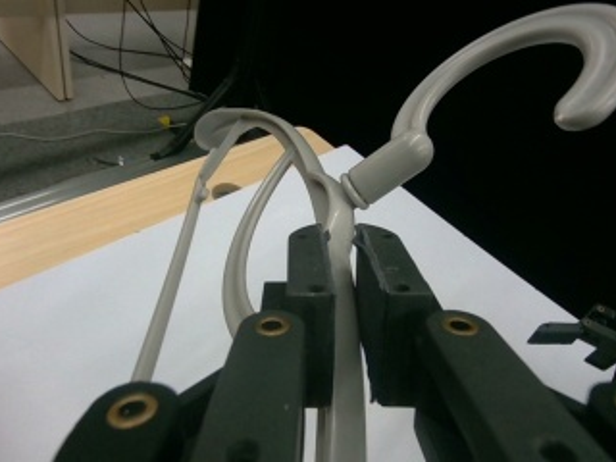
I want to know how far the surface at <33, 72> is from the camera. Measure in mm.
Approximately 1655 millimeters.
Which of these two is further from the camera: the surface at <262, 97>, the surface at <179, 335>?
The surface at <262, 97>, it's more distant.
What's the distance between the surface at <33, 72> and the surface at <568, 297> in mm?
About 2008 millimeters.
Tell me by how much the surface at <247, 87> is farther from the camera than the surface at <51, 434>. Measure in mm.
by 1234 millimeters
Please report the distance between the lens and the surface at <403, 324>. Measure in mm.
Depth: 76 millimeters.
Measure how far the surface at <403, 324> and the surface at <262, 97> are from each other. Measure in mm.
I get 1575 millimeters.
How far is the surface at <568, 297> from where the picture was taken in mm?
Close to 997 millimeters.
